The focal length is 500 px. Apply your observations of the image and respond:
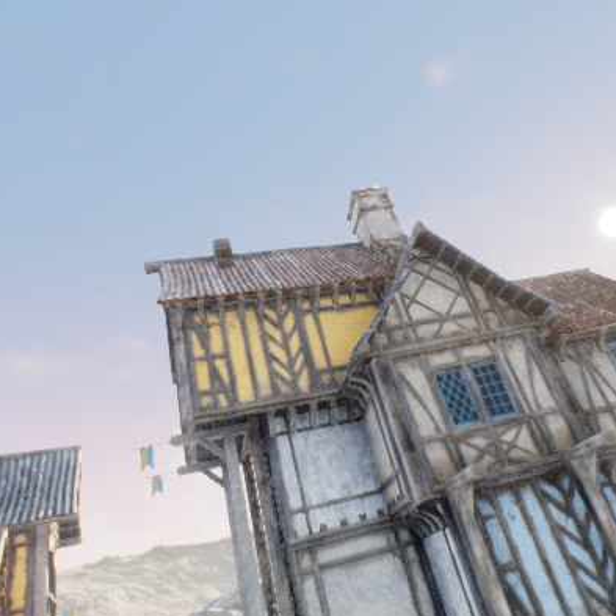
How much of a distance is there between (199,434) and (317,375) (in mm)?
3165

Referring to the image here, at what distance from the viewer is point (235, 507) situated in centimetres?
1141

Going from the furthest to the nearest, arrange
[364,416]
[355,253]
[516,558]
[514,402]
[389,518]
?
[355,253] > [364,416] > [389,518] > [514,402] > [516,558]

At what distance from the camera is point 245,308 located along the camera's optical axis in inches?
523

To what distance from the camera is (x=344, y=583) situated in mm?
10768

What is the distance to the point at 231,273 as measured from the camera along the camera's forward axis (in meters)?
15.1

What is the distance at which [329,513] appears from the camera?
11.5 meters

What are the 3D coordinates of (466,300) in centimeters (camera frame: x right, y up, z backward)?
(387, 18, -1212)

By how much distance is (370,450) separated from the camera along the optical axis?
12352 mm

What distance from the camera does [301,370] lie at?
41.2 feet

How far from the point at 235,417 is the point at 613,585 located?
8313 millimetres

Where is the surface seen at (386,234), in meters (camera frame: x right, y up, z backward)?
(2.71, 2.51, -17.12)

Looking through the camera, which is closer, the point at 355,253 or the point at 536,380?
the point at 536,380

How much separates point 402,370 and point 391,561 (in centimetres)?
425

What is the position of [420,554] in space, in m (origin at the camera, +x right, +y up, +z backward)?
(2.55, -5.53, -11.29)

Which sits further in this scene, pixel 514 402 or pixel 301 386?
pixel 301 386

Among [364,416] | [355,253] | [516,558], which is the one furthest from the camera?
[355,253]

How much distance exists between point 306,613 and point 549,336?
338 inches

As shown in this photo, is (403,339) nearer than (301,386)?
Yes

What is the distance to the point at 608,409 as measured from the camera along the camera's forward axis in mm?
12167

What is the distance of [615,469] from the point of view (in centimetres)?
1182

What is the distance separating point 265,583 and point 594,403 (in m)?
9.50

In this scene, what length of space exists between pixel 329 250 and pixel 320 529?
918 cm
